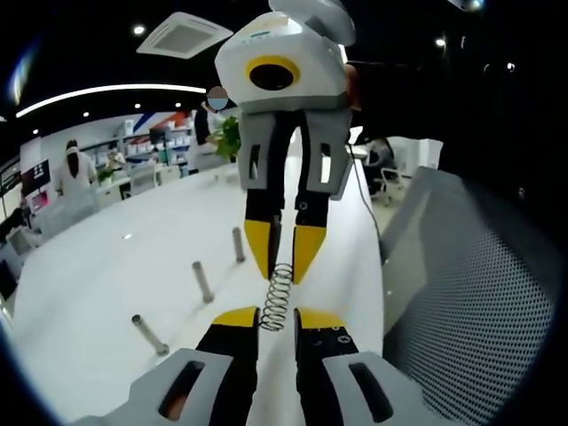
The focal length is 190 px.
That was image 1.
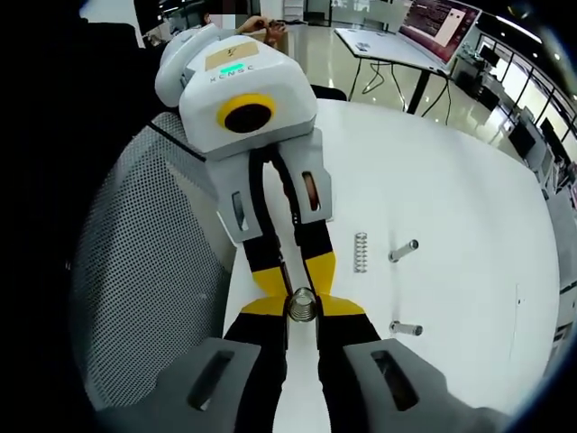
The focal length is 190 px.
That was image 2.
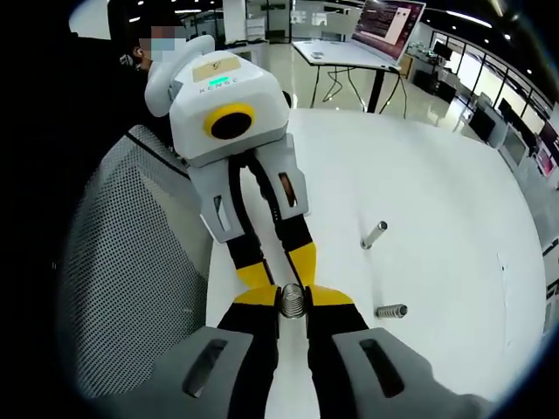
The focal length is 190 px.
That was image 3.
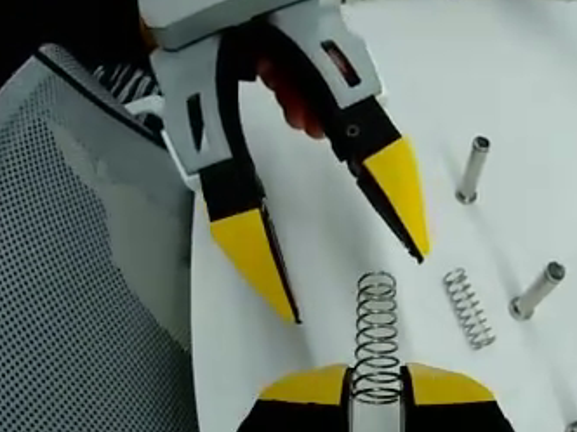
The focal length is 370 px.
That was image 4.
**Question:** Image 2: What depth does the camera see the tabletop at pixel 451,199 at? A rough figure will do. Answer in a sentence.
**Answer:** The depth is 27 centimeters.

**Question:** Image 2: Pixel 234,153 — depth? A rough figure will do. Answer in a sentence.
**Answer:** I'd estimate 12 centimeters.

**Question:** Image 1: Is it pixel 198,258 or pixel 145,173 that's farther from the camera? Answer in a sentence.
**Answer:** Pixel 145,173, it's more distant.

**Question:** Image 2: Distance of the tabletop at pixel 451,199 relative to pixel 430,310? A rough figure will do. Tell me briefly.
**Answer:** Somewhere around 21 centimeters.

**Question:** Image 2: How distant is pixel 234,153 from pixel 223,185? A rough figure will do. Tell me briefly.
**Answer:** Roughly 2 centimeters.

